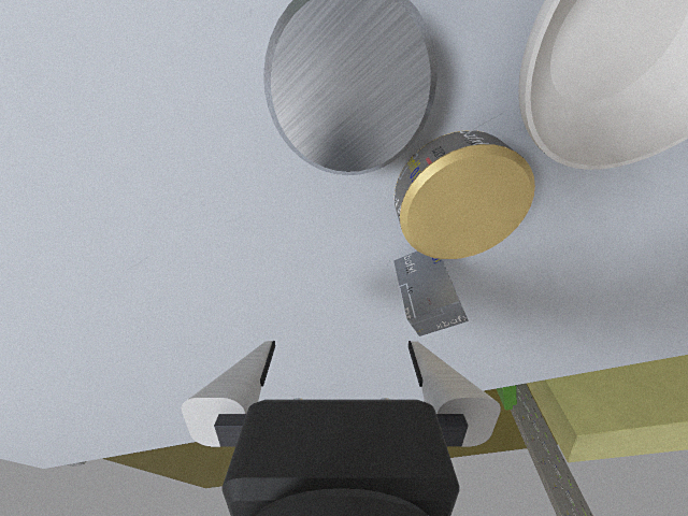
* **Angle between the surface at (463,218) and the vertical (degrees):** 90 deg
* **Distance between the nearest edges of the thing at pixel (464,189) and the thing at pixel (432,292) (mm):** 8 mm
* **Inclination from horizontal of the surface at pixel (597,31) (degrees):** 0 deg
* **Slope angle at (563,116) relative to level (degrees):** 33 deg
